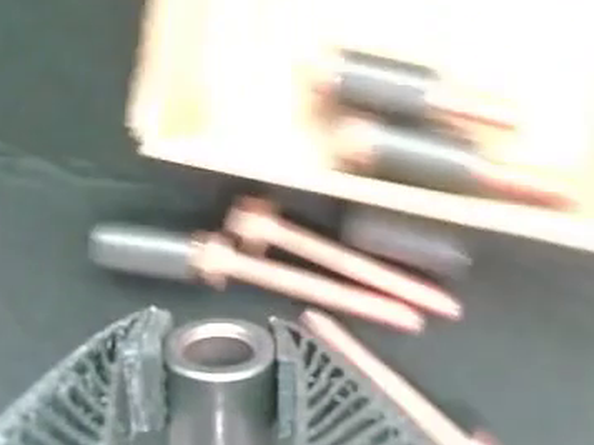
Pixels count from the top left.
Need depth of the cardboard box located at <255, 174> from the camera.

About 22.2cm

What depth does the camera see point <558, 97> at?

About 24.9cm

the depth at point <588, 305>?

About 25.4cm

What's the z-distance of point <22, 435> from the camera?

About 9.6cm

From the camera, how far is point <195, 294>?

About 27.1cm

